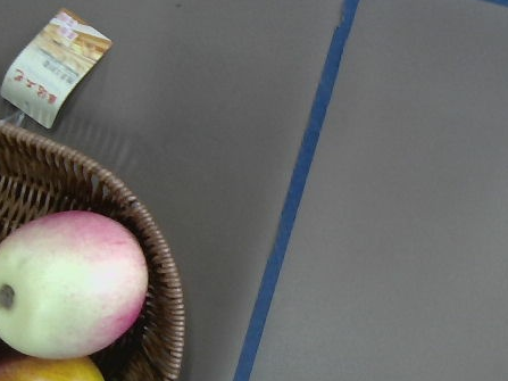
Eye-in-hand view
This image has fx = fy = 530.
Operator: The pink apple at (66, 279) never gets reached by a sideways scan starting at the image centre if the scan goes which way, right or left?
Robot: right
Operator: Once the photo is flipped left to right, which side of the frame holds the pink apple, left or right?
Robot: right
